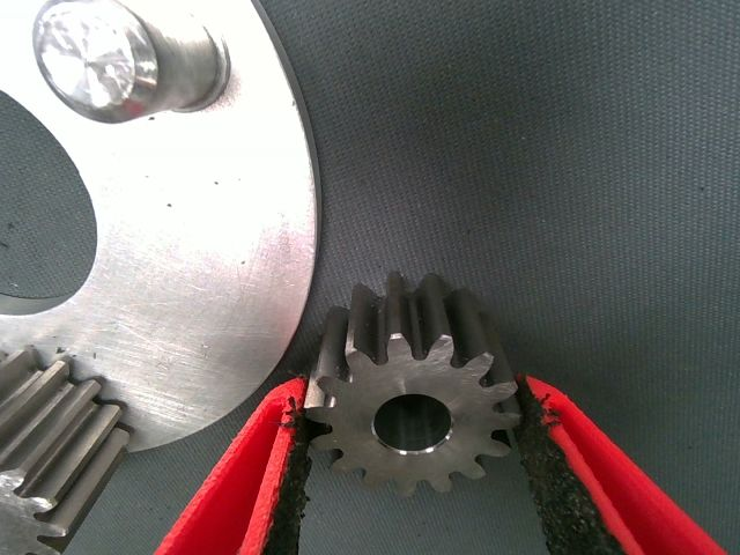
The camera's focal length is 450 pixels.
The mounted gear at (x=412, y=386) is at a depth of 8 cm.
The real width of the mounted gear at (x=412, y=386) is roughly 4 cm.
